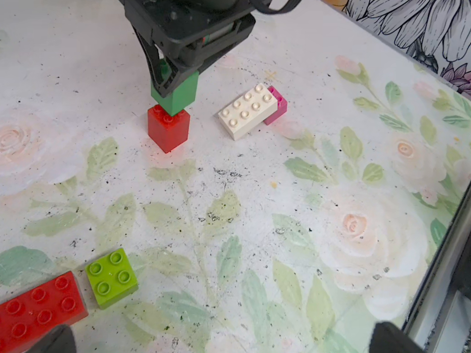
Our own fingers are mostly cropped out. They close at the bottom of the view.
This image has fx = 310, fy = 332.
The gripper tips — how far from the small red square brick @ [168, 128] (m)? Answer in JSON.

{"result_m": 0.232}

